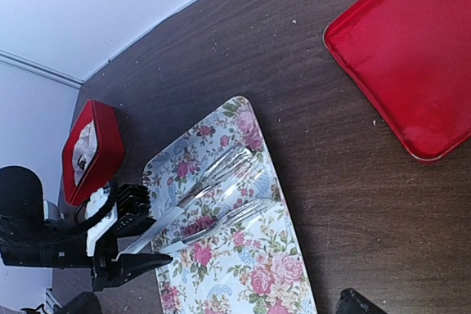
**Should a person facing the camera turn left to look at the red lid seen at (401, 41)?**
yes

**Swinging the camera left or right: which one points it more at the red lid seen at (401, 41)?**
right

